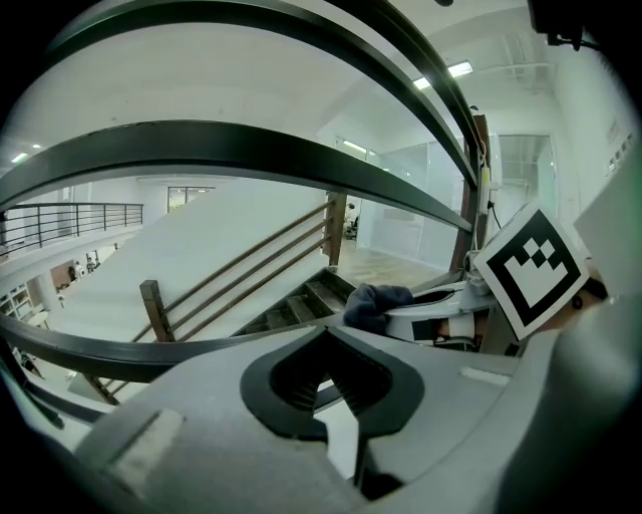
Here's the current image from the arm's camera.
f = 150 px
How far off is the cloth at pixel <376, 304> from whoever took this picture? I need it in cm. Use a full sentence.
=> From the lens, the cloth at pixel <376, 304> is about 16.8 centimeters away.
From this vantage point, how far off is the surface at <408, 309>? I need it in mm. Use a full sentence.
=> From where the picture was taken, the surface at <408, 309> is about 140 millimeters away.
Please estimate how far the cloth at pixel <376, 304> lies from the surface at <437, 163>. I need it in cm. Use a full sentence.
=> From the cloth at pixel <376, 304> to the surface at <437, 163> it is 322.9 centimeters.
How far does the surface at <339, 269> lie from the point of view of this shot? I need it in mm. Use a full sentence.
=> The distance between the lens and the surface at <339, 269> is 1738 millimeters.
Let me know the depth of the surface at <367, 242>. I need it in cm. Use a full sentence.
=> The z-distance from the camera to the surface at <367, 242> is 357.2 centimeters.
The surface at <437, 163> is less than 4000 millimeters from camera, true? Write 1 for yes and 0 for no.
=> 1
